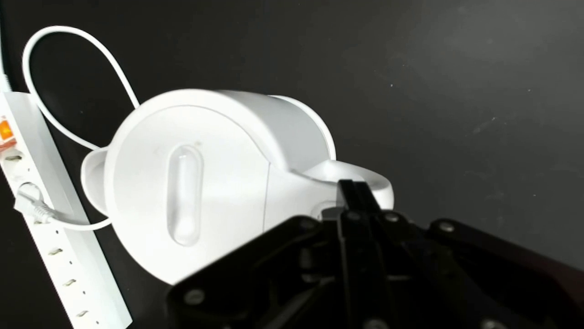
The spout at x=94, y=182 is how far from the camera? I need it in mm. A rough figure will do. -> About 216 mm from the camera.
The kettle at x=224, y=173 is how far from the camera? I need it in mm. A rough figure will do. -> About 186 mm from the camera.
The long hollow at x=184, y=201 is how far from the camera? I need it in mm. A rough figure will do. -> About 196 mm from the camera.
